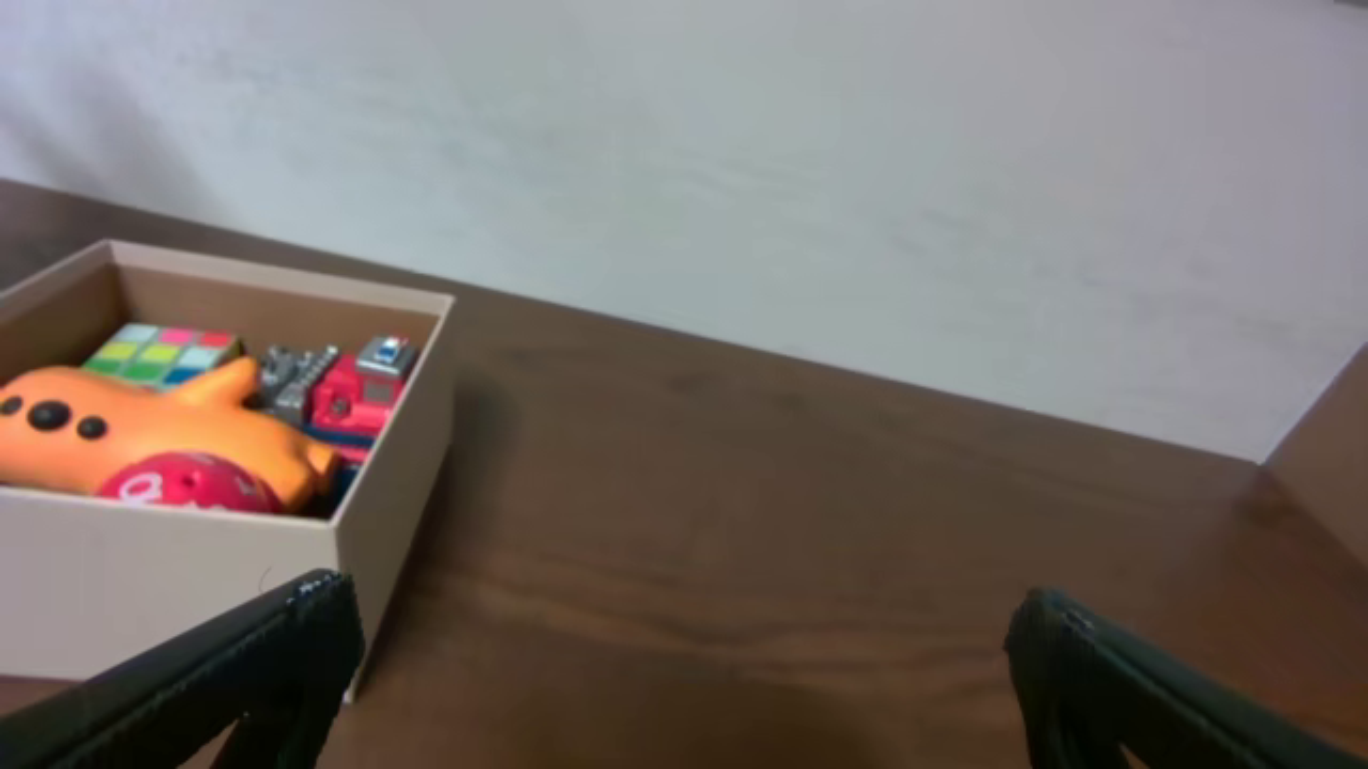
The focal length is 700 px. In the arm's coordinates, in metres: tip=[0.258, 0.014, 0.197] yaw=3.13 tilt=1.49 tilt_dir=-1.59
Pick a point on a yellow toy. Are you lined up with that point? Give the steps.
Yellow toy: at (88, 424)
Going straight down, the gripper lands: below the image
Gap right in the image ≈ -0.233 m
Gap up in the image ≈ 0.171 m
Image right, in the arm's axes = (cos(yaw), sin(yaw)) = (cos(3.13), sin(3.13)) = (-1.000, 0.012)
Image up, in the arm's axes = (-sin(yaw), cos(yaw)) = (-0.012, -1.000)
Move = gap right * image right + gap up * image up = -0.233 * (-1.000, 0.012) + 0.171 * (-0.012, -1.000) = (0.231, -0.174) m
New position = tip + move = (0.258, 0.014) + (0.231, -0.174) = (0.489, -0.160) m
Length of the move = sqrt(0.231^2 + (-0.174)^2) = 0.289 m
Lined up (within 0.02 m)? 0.289 >= 0.02, so no
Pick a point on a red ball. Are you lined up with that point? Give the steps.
Red ball: at (182, 479)
Going straight down, the gripper lands: below the image
Gap right in the image ≈ -0.172 m
Gap up in the image ≈ 0.137 m
Image right, in the arm's axes = (cos(yaw), sin(yaw)) = (cos(3.13), sin(3.13)) = (-1.000, 0.012)
Image up, in the arm's axes = (-sin(yaw), cos(yaw)) = (-0.012, -1.000)
Move = gap right * image right + gap up * image up = -0.172 * (-1.000, 0.012) + 0.137 * (-0.012, -1.000) = (0.170, -0.139) m
New position = tip + move = (0.258, 0.014) + (0.170, -0.139) = (0.428, -0.125) m
Length of the move = sqrt(0.170^2 + (-0.139)^2) = 0.220 m
Lined up (within 0.02 m)? 0.220 >= 0.02, so no
